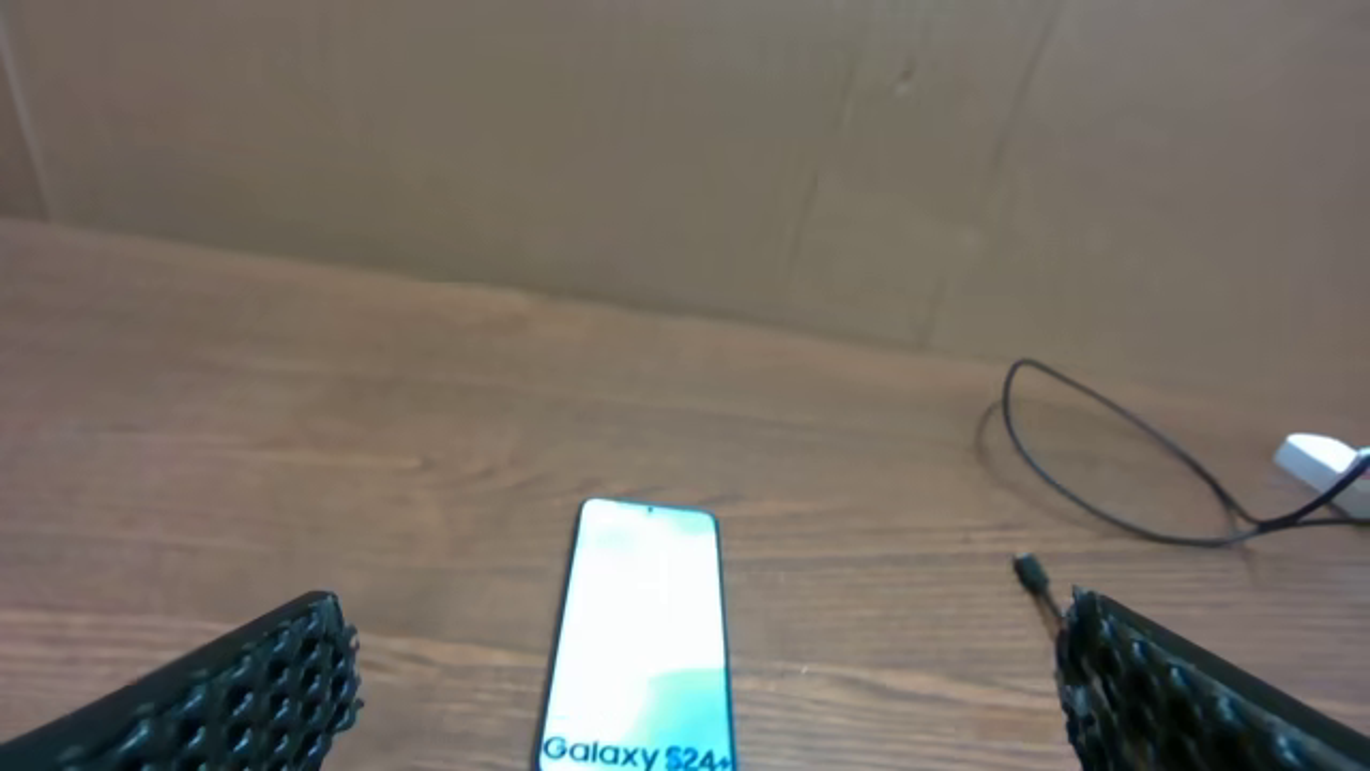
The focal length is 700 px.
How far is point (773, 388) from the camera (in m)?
0.54
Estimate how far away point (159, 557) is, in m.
0.30
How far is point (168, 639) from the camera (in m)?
0.27
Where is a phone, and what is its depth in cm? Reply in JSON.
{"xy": [638, 688], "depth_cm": 28.1}
